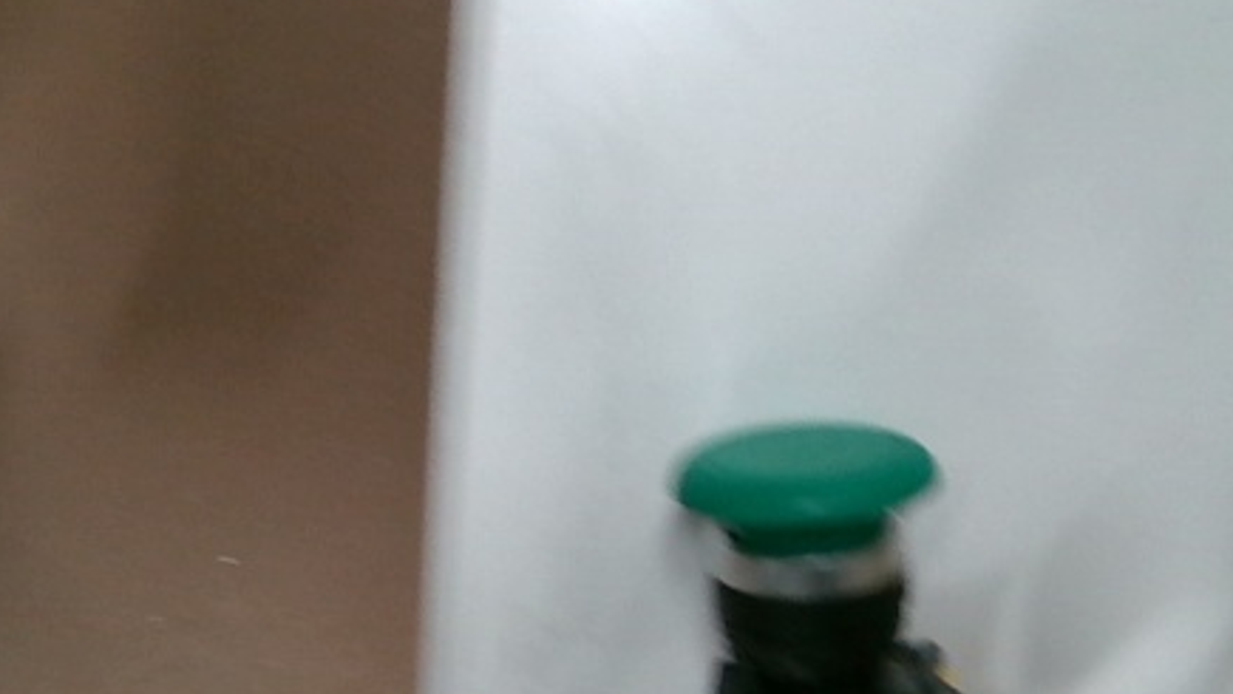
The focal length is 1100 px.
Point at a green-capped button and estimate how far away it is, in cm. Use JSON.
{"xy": [789, 485], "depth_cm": 18.1}
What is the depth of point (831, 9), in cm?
20.2
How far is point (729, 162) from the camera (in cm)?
20.8
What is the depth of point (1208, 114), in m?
0.20
